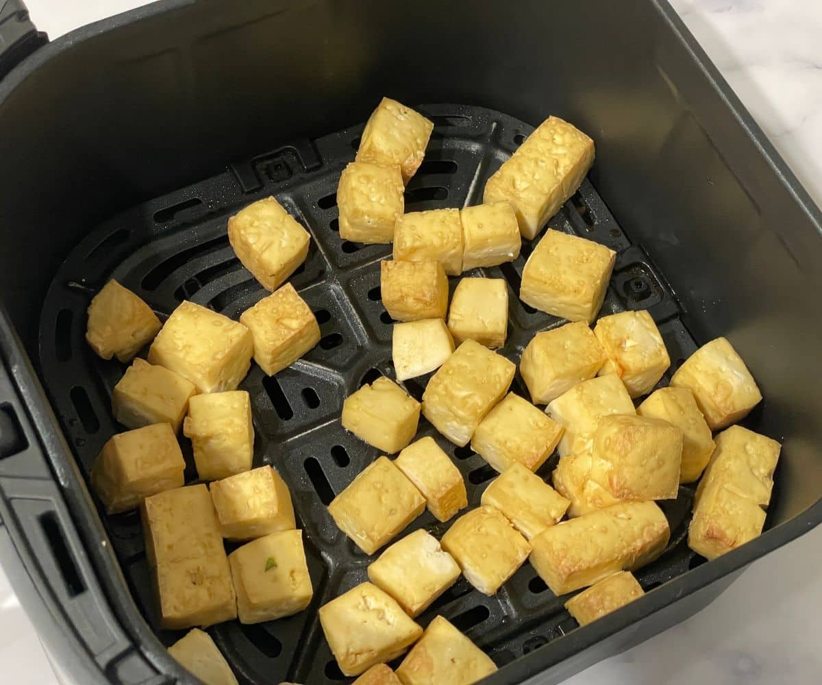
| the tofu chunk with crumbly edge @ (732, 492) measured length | 4.4 cm |
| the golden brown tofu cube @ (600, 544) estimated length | 4.6 cm |
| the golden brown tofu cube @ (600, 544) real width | 2.1 cm |
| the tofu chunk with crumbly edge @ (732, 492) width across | 2.3 cm |
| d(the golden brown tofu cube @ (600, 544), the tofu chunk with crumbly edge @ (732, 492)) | 4.8 cm |
